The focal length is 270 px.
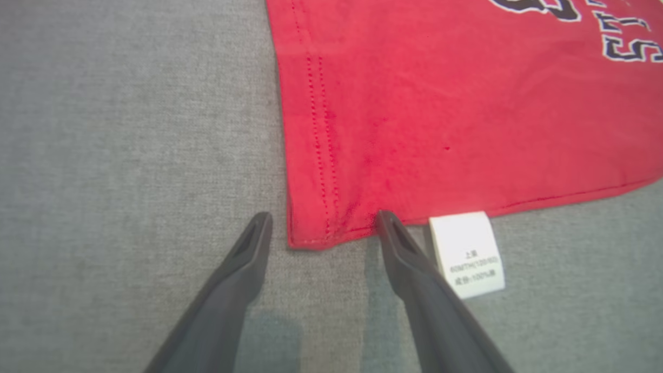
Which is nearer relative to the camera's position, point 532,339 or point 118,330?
point 118,330

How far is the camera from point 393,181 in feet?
0.376

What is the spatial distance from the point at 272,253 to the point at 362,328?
4.5 centimetres

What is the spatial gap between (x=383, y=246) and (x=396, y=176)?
0.035 metres

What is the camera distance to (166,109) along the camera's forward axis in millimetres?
110

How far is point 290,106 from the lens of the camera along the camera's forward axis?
11.5cm

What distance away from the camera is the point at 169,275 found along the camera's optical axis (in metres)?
0.091

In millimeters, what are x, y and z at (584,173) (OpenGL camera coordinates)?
(135, 7, -138)

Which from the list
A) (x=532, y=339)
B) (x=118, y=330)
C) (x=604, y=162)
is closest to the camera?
(x=118, y=330)

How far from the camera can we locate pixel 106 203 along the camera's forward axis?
94mm

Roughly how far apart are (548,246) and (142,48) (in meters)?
0.212

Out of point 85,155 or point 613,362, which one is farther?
point 613,362

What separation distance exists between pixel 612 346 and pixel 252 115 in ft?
0.675

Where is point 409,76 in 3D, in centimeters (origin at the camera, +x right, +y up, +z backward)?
(3.9, 5.5, -13.7)

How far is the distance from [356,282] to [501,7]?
19.5 centimetres

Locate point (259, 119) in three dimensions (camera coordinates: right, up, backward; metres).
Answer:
(-0.031, 0.029, -0.116)

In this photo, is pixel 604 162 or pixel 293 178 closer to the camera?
pixel 293 178

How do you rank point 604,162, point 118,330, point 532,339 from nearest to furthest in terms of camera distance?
point 118,330, point 532,339, point 604,162

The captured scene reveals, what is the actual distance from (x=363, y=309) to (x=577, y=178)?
13.3 centimetres

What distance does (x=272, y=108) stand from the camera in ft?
0.391

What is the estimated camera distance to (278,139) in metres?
0.115

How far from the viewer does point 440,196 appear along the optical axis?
11.6 centimetres

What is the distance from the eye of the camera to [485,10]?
6.60 inches
